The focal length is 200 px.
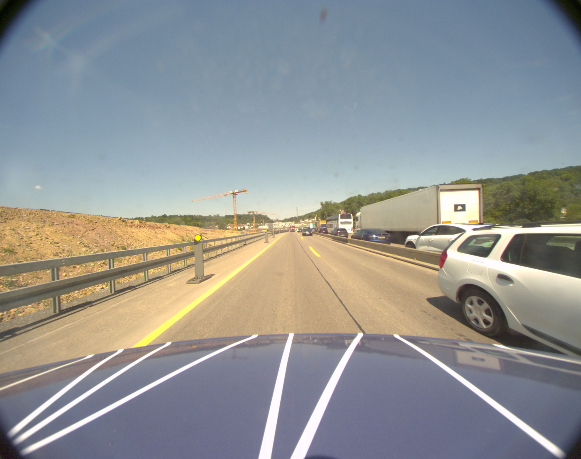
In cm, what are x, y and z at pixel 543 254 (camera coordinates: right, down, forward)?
(363, 33, 294)

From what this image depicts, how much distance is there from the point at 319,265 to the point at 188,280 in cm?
526

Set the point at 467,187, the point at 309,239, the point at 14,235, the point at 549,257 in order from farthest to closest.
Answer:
the point at 309,239
the point at 467,187
the point at 14,235
the point at 549,257

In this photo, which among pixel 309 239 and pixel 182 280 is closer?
pixel 182 280

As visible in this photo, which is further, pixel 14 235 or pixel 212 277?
pixel 14 235

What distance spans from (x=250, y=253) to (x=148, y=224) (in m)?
11.9

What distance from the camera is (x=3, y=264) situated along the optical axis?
7.69 meters

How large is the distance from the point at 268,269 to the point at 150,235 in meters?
14.7

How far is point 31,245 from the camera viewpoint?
30.4 ft

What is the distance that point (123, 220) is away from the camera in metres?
16.8

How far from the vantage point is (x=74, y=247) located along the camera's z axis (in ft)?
35.4

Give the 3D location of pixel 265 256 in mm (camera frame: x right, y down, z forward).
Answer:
(-1646, 1539, 12943)

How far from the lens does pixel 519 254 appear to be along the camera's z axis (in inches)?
96.8

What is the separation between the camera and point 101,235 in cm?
1318

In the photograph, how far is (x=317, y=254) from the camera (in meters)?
12.6

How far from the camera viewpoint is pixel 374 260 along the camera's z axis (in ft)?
32.4

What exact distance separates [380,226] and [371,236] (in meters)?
6.12

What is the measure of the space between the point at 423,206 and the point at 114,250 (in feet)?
65.4

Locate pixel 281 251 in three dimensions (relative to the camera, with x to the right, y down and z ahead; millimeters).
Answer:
(-777, 1447, 15161)

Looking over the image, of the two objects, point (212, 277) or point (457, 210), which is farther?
point (457, 210)

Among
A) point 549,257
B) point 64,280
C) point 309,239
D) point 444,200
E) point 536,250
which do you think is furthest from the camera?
point 309,239

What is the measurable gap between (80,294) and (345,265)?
27.1ft

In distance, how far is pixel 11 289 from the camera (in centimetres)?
700
